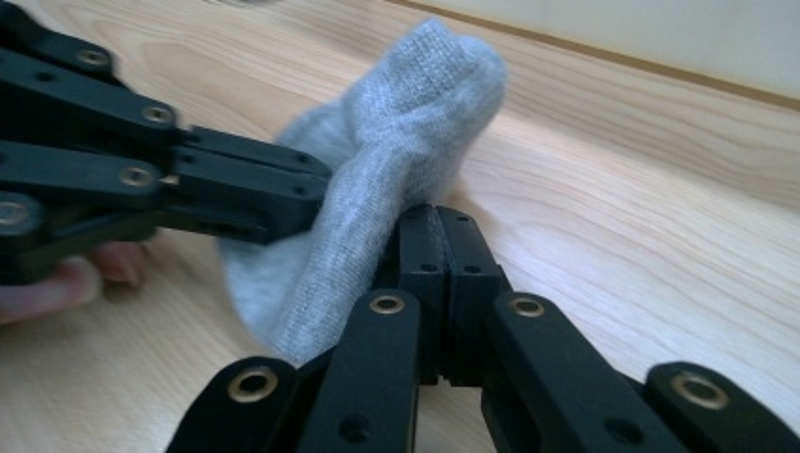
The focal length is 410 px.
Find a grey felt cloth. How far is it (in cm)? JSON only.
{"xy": [393, 134], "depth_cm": 9.0}
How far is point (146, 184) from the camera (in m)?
0.088
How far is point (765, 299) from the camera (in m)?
0.101
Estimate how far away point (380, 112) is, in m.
0.091
